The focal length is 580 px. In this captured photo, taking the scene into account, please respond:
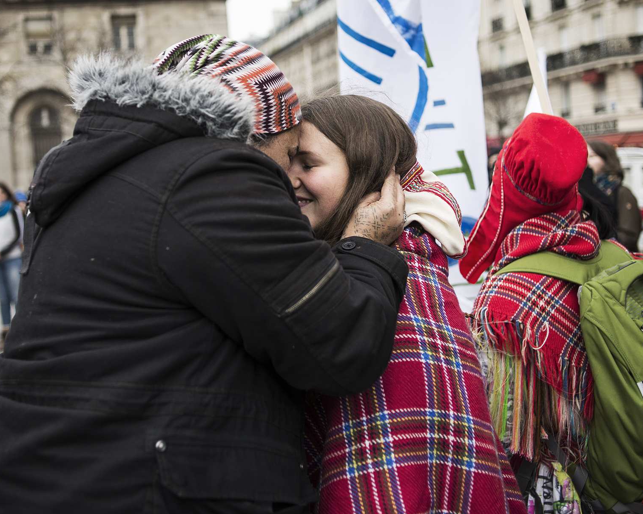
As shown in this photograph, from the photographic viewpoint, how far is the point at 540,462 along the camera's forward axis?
1.90 m

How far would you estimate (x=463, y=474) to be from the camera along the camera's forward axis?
4.44 ft

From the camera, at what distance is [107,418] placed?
1054mm

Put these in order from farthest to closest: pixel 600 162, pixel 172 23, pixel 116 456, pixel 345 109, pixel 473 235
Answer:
pixel 172 23 > pixel 600 162 > pixel 473 235 > pixel 345 109 > pixel 116 456

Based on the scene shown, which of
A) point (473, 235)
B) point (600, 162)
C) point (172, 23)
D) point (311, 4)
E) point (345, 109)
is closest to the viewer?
point (345, 109)

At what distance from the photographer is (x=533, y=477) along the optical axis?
1896 millimetres

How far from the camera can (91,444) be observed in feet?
3.48

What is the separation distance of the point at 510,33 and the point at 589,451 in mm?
35730

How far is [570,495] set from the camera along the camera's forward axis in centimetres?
184

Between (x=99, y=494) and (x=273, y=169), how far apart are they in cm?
68

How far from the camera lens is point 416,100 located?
10.7 ft

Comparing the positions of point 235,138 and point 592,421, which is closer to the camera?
point 235,138

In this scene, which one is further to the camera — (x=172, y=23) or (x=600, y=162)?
(x=172, y=23)

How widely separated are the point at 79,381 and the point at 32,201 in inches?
14.8

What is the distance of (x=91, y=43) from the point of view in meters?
24.3

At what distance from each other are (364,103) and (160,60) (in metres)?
0.67

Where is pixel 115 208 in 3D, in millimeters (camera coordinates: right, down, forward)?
(-395, -93, 1117)

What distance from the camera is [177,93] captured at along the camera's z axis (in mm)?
1141

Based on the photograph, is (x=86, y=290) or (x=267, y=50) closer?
(x=86, y=290)

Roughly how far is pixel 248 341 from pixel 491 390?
1070mm

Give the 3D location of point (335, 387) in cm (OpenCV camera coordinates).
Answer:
(3, 26, 115)

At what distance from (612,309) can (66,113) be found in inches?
1012

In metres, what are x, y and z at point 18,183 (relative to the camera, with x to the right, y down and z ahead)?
(-13.47, -3.28, 25.85)
